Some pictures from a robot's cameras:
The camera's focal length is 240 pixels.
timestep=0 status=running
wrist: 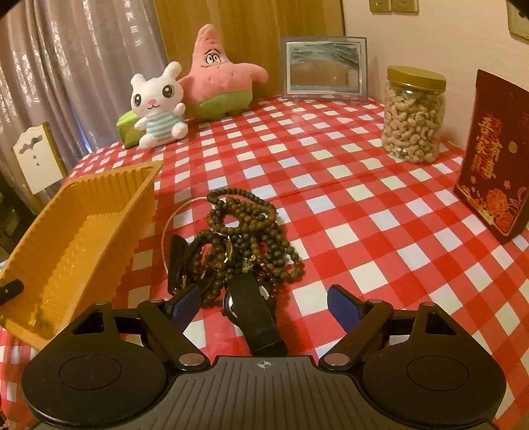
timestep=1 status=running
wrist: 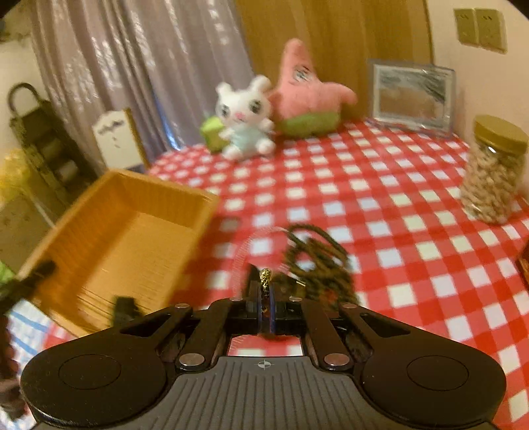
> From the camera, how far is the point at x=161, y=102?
That's 142.5 centimeters.
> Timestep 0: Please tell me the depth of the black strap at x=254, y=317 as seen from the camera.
About 16.6 centimeters.
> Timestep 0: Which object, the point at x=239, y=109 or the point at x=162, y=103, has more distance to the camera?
the point at x=239, y=109
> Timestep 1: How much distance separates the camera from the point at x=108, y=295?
I'd say 29.6 centimeters.
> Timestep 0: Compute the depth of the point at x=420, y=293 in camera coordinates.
It's about 18.3 centimeters away.
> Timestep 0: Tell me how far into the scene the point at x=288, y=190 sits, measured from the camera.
It's about 31.9 centimeters away.
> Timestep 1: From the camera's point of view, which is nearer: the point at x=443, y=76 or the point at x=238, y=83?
Pretty sure it's the point at x=443, y=76.
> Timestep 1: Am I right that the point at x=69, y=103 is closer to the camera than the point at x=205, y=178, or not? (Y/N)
N
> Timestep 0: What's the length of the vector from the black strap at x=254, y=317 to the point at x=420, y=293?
14.7 centimeters
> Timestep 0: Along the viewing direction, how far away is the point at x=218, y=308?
It's roughly 21.1 centimeters from the lens.
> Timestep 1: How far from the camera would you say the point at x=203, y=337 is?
About 6.7 centimeters from the camera.
